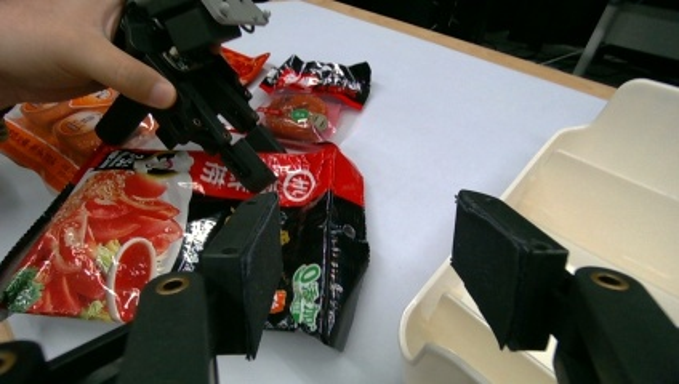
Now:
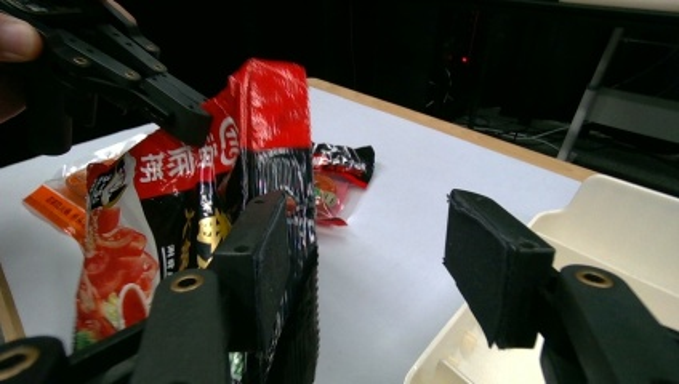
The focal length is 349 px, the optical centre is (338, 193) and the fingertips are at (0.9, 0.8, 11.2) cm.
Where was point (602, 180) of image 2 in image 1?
[642, 85]
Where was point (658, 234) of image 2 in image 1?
out of view
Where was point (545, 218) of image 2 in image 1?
[565, 135]
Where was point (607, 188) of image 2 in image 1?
[647, 95]
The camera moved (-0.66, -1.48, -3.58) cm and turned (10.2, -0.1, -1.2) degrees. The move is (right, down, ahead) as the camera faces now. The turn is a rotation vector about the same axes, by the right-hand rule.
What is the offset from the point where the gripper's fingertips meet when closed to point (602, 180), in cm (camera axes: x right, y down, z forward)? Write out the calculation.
Match in image 1: (642, 85)
Lens distortion: small
Without the rotation = (642, 85) rotated by (-10.2, 0.1, 1.2) degrees = (634, 156)
Parallax in x = 634 - 602 = 32 px
Pixels from centre = 634 - 338 = 296 px
Depth = (focal length · move right - pixels from centre · move ahead) / parallax = (349 · (-0.66) - 296 · (-3.58)) / 32 = (-230.34 - (-1059.68)) / 32 = 829.34 / 32 = 25.9 cm
Right of the camera ≈ 19.9 cm
Down from the camera ≈ -1.0 cm
From the fingertips = (right, down, depth) - fingertips = (19.9, -1.0, 25.9) - (0.9, 0.8, 11.2) = (19.0, -1.8, 14.7) cm
Between the fingers? no
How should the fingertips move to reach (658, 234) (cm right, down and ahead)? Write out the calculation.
Match in image 1: out of view, so can't triangulate
Depth by eye ≈ 24.8 cm
Right of the camera ≈ 23.0 cm
Down from the camera ≈ 3.0 cm
From the fingertips = (right, down, depth) - fingertips = (23.0, 3.0, 24.8) - (0.9, 0.8, 11.2) = (22.1, 2.2, 13.6) cm
Between the fingers? no
